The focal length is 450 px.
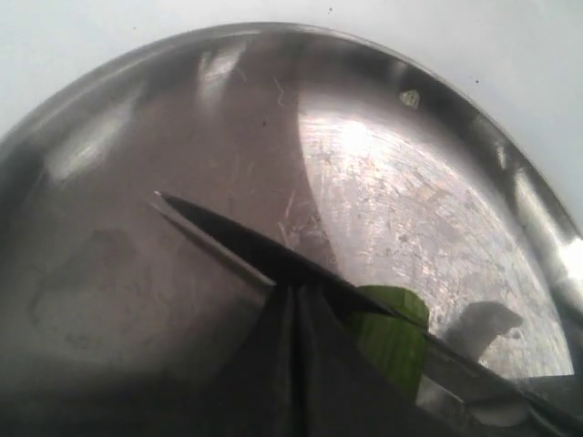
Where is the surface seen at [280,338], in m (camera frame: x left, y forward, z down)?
(0.002, 0.087, 0.027)

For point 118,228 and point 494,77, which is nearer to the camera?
point 118,228

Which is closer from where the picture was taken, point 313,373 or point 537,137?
point 313,373

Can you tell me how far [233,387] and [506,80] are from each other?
0.812 ft

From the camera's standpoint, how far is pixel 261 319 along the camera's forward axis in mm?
96

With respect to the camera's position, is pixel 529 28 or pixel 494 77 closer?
pixel 494 77

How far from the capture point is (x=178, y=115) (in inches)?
5.52

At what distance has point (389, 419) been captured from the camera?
6.2 cm

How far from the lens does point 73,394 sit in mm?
105

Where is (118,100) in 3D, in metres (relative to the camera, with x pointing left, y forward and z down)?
(0.050, 0.131, -0.028)

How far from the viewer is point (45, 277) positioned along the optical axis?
0.361 feet

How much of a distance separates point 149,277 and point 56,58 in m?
0.067

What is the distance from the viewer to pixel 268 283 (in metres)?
0.137

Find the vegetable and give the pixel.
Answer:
[393, 341]

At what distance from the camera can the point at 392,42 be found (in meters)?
0.213

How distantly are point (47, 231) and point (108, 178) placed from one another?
0.021m

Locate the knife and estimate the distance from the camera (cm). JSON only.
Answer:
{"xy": [228, 238], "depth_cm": 13.4}

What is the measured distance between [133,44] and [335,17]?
0.309 ft

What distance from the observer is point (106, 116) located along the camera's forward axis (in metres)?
0.128
